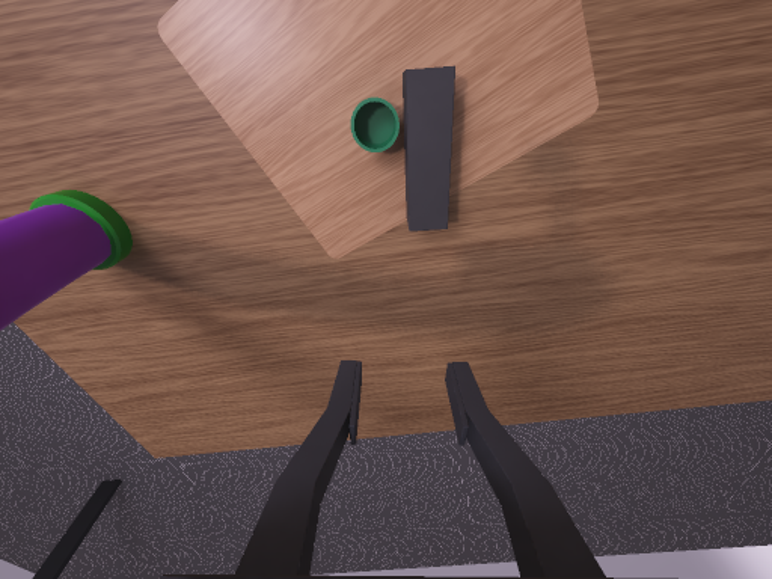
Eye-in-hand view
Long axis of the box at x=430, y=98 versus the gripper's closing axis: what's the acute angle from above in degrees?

85 degrees

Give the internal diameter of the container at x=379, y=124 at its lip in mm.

37 mm

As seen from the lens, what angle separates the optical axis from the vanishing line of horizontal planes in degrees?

57 degrees

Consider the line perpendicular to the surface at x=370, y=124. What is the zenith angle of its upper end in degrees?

0 degrees

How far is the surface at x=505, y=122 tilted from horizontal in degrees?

0 degrees

